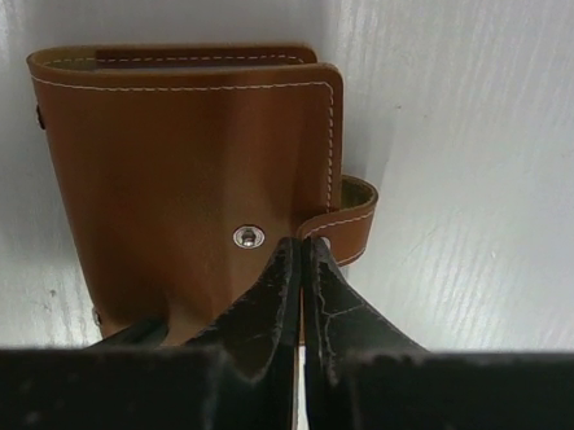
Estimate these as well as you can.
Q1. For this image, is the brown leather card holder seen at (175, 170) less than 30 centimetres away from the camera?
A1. yes

